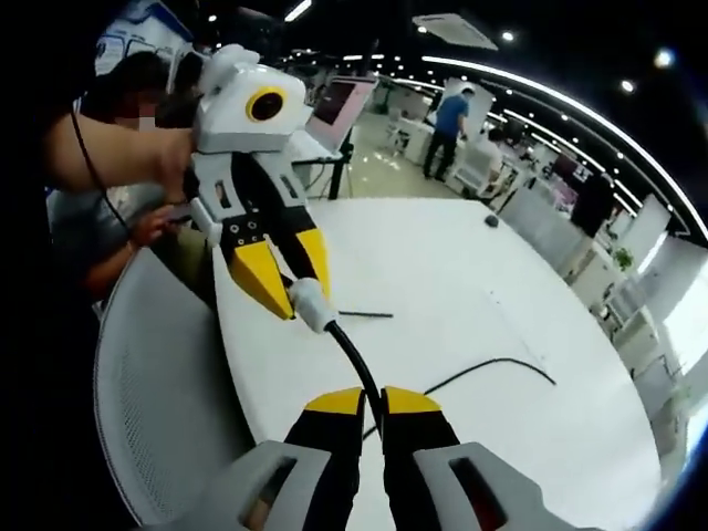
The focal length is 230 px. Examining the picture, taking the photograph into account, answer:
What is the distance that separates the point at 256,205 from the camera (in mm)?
159

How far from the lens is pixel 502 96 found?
3647 millimetres

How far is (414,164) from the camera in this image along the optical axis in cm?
375.0

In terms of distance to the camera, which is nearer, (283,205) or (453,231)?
(283,205)

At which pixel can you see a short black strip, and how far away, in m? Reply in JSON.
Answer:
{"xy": [365, 315], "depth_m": 0.415}

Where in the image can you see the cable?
[352, 354]

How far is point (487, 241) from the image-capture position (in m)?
0.75

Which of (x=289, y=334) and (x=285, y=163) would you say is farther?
(x=289, y=334)

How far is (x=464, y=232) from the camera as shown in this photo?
29.53 inches

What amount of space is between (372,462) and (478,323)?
1.168 ft

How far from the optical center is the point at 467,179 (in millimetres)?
2455

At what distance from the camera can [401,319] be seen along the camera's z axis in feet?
1.40

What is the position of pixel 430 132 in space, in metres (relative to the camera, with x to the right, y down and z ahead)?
(1.078, -2.296, 3.166)

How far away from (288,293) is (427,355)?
1.044 feet

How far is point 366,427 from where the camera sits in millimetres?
271

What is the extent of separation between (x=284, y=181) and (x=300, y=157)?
0.46 meters

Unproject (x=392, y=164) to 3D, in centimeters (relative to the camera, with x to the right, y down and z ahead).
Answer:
(46.0, -180.2, 351.3)

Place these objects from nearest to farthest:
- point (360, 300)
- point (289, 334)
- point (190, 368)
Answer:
point (190, 368)
point (289, 334)
point (360, 300)

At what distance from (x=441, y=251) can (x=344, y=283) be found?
0.31m
